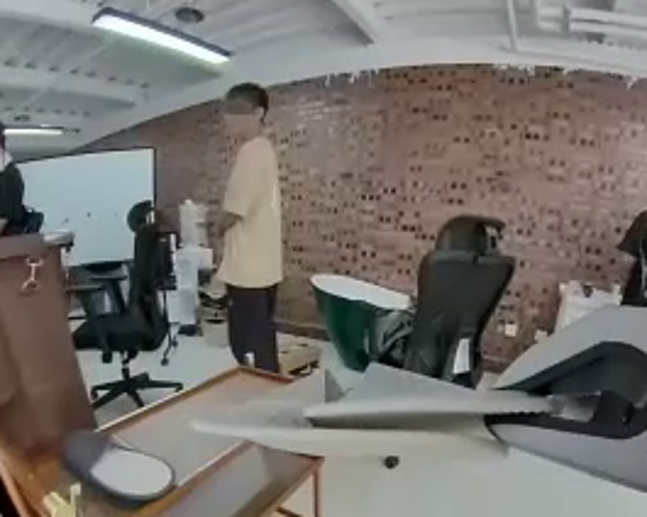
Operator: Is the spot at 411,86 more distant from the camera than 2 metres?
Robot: Yes.
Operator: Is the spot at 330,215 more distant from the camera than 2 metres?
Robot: Yes.
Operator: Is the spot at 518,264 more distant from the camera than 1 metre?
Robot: Yes.
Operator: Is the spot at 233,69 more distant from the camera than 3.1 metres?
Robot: Yes.
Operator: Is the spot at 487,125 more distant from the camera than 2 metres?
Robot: Yes.
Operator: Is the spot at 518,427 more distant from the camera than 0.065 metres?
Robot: Yes.
